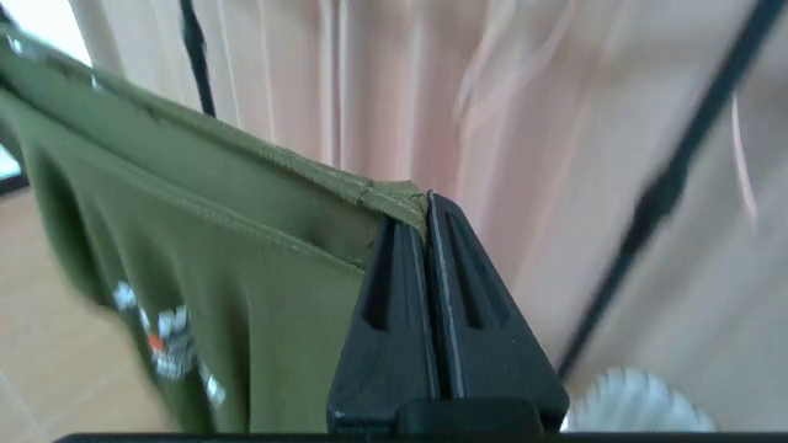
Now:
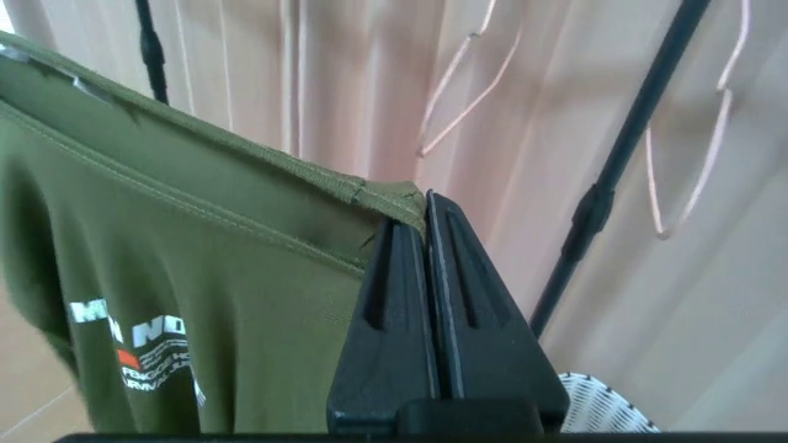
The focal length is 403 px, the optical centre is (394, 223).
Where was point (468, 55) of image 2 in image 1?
[515, 25]
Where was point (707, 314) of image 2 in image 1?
out of view
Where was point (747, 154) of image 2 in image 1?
out of view
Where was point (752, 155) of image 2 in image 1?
out of view
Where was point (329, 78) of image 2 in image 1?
[369, 60]
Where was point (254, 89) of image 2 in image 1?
[295, 75]
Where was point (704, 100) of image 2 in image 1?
out of view
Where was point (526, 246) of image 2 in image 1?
[579, 237]
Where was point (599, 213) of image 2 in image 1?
[668, 195]
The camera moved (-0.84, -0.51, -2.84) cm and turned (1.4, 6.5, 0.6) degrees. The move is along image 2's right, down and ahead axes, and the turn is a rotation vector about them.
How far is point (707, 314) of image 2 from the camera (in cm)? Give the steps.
In image 1: out of view, so can't triangulate
Depth by eye ≈ 75.6 cm
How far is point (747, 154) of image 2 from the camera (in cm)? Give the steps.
In image 1: out of view, so can't triangulate
Depth by eye ≈ 59.5 cm
